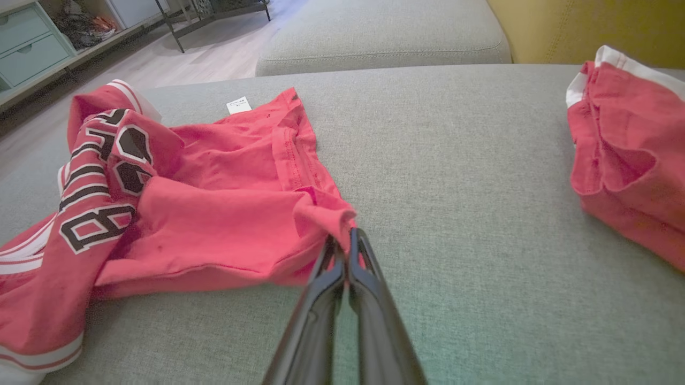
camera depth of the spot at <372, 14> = 62 cm
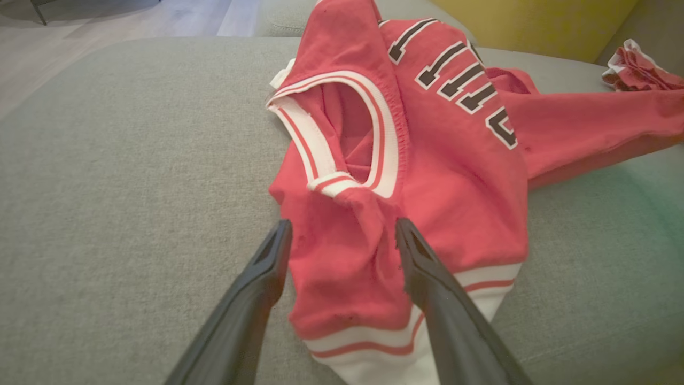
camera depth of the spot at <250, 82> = 27 cm
